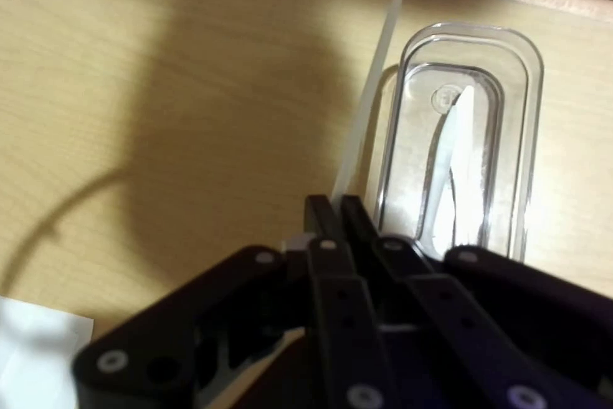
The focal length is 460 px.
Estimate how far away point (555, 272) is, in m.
0.30
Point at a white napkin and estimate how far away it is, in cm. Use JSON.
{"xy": [23, 339], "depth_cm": 34.3}
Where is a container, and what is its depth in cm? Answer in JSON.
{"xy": [458, 55], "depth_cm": 33.0}
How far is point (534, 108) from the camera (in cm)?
31.6
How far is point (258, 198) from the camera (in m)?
0.34
